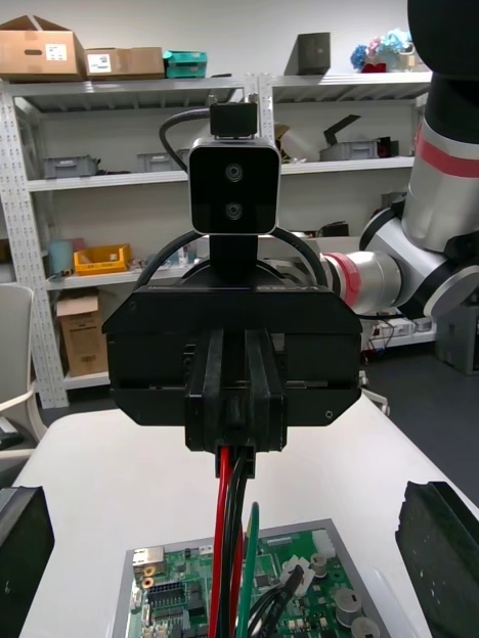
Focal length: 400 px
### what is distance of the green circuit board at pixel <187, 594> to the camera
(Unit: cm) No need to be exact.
about 32 centimeters

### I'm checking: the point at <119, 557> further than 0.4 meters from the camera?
yes

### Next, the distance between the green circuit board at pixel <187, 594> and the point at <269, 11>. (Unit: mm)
about 3558 millimeters

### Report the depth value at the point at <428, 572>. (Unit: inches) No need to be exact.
about 4 inches

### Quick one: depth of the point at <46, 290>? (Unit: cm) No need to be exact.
about 268 centimeters

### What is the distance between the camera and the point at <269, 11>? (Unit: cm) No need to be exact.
about 287 centimeters

